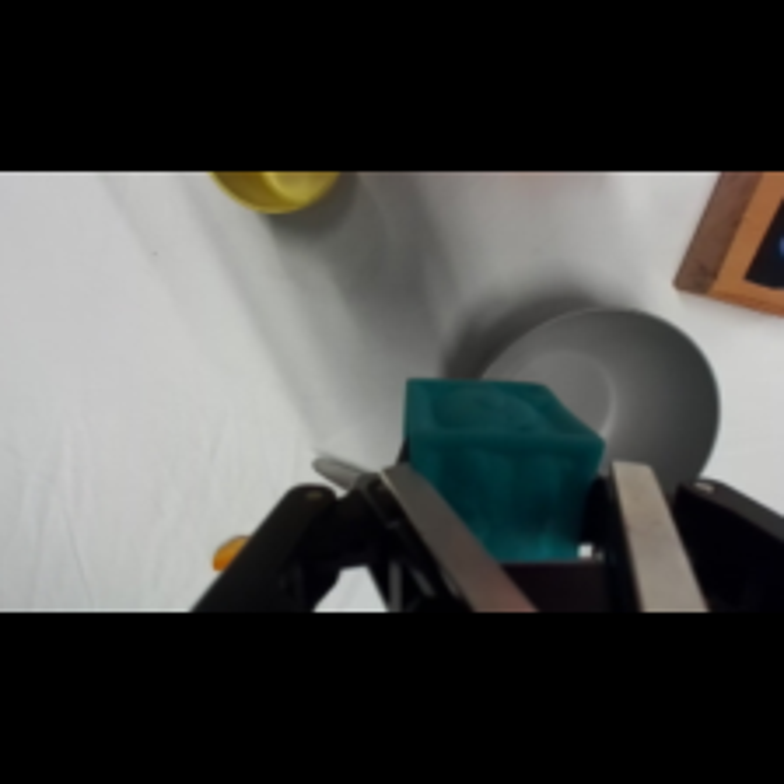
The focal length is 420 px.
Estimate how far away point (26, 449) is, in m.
0.35
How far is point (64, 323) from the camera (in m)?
0.33
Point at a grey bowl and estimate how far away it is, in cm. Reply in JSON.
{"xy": [635, 379], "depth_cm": 32.4}
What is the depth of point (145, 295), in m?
0.32
